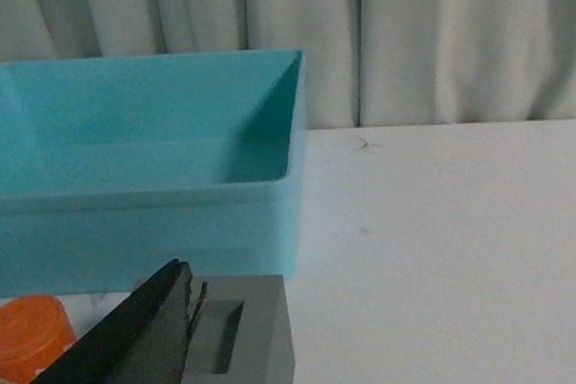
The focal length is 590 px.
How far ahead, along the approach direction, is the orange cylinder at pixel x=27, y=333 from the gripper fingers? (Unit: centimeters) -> It's 14.3 cm.
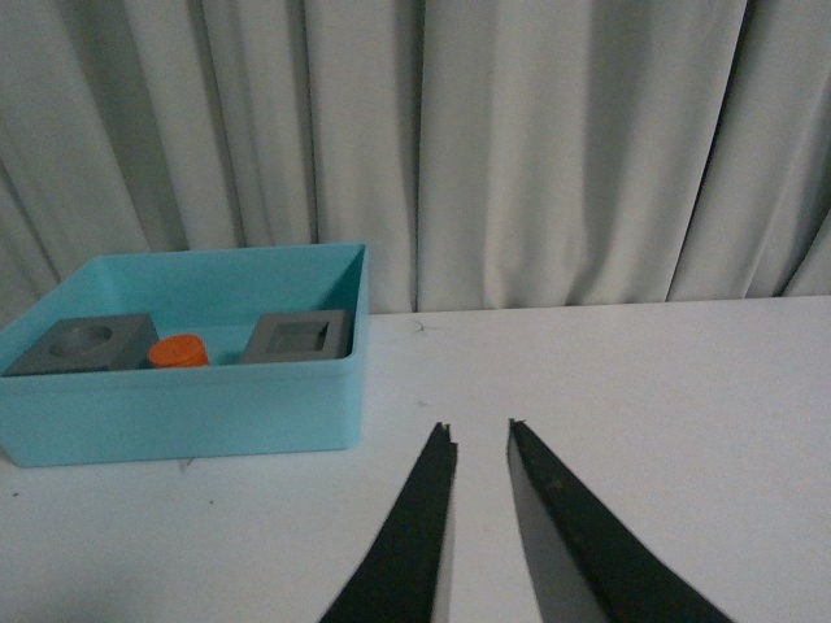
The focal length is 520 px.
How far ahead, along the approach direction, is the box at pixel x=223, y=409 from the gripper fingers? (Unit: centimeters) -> It's 24.6 cm.
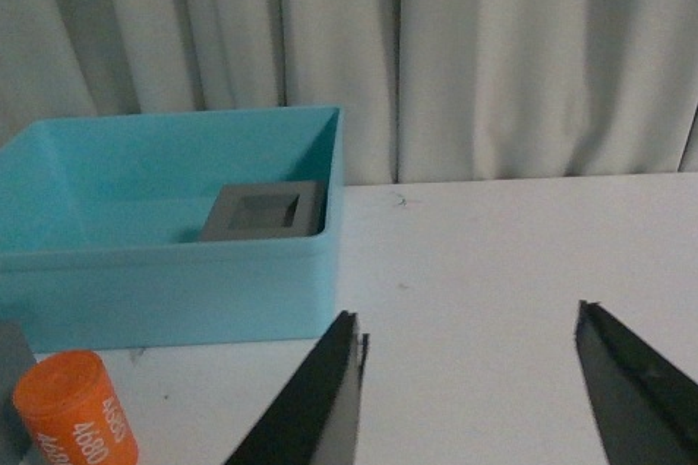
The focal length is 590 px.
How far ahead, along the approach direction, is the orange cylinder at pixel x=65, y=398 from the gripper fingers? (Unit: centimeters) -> It's 13.6 cm.
